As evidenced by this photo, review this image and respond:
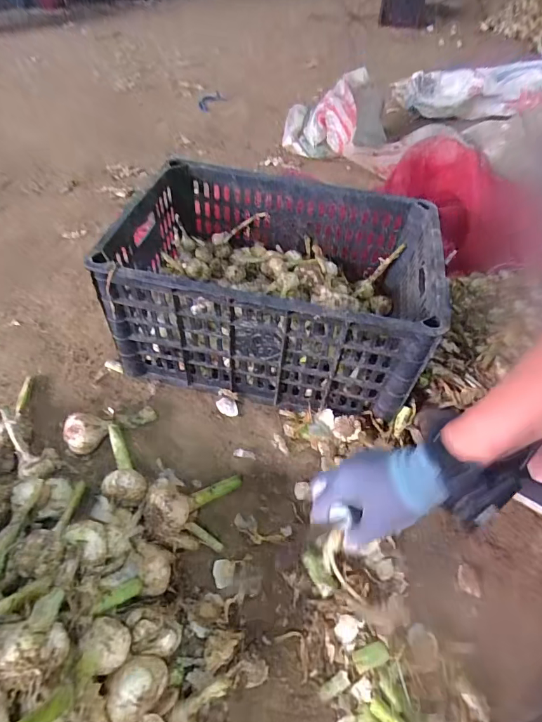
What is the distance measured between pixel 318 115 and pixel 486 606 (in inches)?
52.12

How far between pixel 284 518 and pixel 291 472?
0.067 m

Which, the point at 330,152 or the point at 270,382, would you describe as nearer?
the point at 270,382

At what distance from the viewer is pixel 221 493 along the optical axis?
20.70 inches

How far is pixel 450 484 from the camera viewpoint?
0.349m

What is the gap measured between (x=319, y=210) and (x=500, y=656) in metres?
0.642

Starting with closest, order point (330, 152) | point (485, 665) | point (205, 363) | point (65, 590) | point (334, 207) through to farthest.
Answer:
point (65, 590) < point (485, 665) < point (205, 363) < point (334, 207) < point (330, 152)

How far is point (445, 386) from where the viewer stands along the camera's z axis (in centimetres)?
59.8

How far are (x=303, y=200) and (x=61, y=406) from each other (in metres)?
0.508

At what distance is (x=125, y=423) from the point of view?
591 millimetres

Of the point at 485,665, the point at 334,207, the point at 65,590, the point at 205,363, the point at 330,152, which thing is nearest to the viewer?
the point at 65,590

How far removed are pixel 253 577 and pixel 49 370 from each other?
0.456m

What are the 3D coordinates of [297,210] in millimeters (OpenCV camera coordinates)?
(45, -254, 680)

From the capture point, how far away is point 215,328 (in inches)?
21.32

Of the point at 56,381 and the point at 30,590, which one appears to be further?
the point at 56,381

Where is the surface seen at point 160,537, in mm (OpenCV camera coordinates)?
(-129, 207, 470)

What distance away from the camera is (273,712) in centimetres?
40.4

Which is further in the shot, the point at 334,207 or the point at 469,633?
the point at 334,207

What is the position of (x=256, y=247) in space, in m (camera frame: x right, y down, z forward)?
(-0.027, -0.204, 0.724)

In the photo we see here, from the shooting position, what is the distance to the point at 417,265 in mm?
616

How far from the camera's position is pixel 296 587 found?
0.472 metres

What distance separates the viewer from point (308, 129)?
129.0cm

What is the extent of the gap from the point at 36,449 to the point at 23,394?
0.090m
